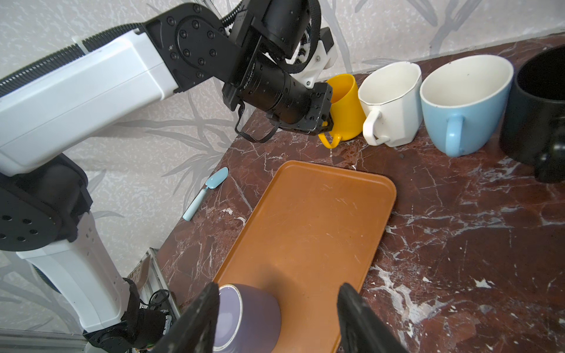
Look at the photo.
closer to the fingertips — the handle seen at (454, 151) or the yellow mug?
The handle
Does the light blue cup have to be shifted right or left in the frame to come in line with the gripper?
Left
On screen, must the light blue cup move down or up to reach the handle?
Down
